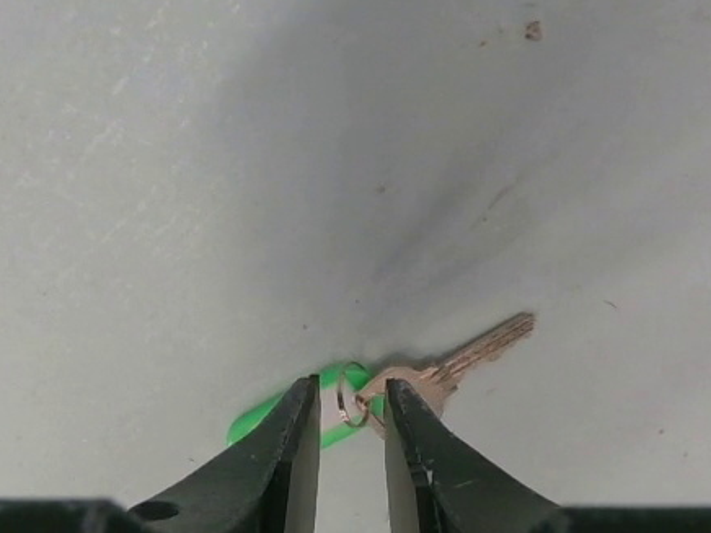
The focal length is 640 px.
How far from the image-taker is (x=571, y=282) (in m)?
0.166

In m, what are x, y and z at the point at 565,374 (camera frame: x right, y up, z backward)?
(0.059, -0.031, -0.178)

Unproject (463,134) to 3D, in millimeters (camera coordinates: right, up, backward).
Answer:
(25, 30, -147)

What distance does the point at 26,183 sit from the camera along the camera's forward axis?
145 millimetres

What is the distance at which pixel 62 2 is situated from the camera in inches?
5.12

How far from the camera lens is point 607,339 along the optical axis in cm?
17.4

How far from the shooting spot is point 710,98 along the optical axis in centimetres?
14.7

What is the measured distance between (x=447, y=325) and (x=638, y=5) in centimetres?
8.5

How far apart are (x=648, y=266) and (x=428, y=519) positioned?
0.120 metres

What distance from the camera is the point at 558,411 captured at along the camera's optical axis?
185 millimetres

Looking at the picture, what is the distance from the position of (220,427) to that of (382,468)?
0.165 feet

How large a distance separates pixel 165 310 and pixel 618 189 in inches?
4.56

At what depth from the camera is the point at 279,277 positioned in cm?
16.0

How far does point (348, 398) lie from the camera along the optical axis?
0.173 m

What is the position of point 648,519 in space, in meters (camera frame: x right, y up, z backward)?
(0.016, -0.013, -0.033)

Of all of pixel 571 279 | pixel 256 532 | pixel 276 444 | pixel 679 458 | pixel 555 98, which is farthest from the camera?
pixel 679 458

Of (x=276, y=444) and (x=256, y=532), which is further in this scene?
(x=276, y=444)

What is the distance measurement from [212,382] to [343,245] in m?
0.053

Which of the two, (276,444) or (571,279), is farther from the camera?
(571,279)

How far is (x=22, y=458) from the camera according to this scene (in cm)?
18.0

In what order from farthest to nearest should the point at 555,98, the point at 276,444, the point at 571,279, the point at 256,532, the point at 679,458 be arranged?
the point at 679,458, the point at 571,279, the point at 555,98, the point at 276,444, the point at 256,532

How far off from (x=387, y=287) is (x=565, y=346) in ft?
0.176

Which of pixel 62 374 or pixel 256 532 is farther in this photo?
pixel 62 374
